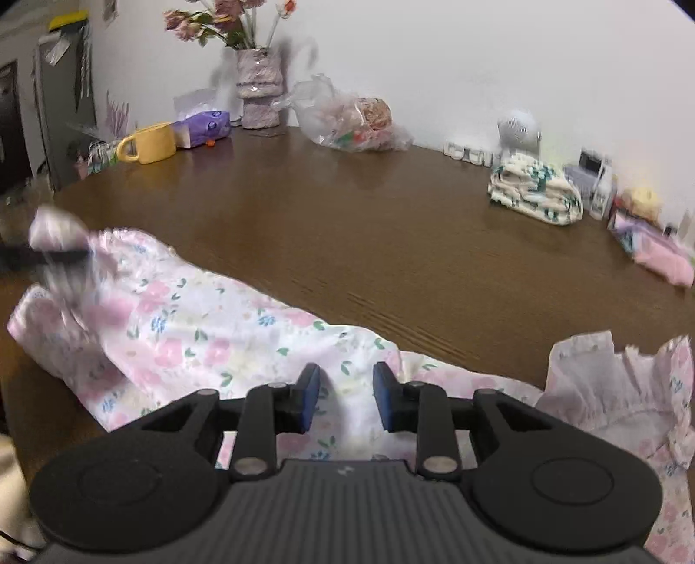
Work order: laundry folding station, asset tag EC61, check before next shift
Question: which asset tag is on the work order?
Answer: The asset tag is EC61.

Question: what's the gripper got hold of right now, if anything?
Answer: nothing visible between the jaws

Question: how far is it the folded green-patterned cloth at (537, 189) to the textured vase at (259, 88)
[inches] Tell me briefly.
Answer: Best guess: 29.1 in.

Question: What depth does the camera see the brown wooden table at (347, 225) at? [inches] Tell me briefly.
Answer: That's 13.3 in.

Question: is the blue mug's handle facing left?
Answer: the mug is yellow; handle does face left

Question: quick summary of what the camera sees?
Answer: A black gripper is in front of a dark wooden table with floral fabric spread along the near edge and assorted household items along the wall.

